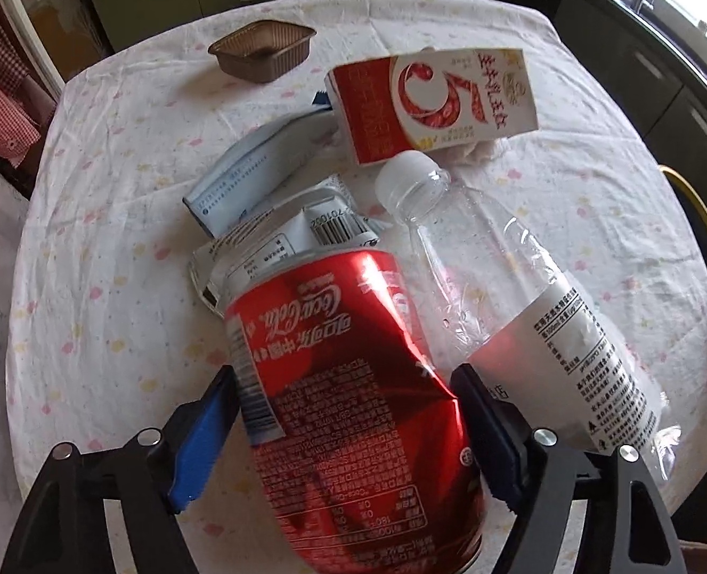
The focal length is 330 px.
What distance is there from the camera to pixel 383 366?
0.083 meters

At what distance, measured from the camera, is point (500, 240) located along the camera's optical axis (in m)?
0.166

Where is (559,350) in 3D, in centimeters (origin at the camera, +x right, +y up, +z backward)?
(6.1, -1.9, -8.2)

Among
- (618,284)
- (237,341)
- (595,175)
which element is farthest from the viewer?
(595,175)

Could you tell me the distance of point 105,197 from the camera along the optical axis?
0.168 meters

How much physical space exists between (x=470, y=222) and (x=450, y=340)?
2.64 inches

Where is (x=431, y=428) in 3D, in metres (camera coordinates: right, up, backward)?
(0.021, -0.037, -0.078)

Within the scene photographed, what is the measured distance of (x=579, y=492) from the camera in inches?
2.25

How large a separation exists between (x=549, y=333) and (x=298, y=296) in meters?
0.074

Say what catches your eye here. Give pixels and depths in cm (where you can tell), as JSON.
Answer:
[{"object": "small brown foil tray", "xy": [263, 51]}, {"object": "white flower-print tablecloth", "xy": [104, 267], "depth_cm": 15.1}, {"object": "dented red aluminium cola can", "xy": [344, 363], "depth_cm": 8.5}, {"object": "pale blue paper packet", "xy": [258, 171], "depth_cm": 15.4}, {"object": "white cap", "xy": [408, 177], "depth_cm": 13.8}, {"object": "flattened silver foil wrapper", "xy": [290, 240], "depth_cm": 12.3}]

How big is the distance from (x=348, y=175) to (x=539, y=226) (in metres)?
0.118

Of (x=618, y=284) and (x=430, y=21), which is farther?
(x=430, y=21)

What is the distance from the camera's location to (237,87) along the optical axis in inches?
8.14

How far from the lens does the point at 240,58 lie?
0.620 feet

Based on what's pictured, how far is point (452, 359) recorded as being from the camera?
0.143 metres

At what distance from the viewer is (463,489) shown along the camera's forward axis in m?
0.074

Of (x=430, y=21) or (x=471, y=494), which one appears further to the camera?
(x=430, y=21)

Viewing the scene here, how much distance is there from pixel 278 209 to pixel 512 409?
4.47 inches
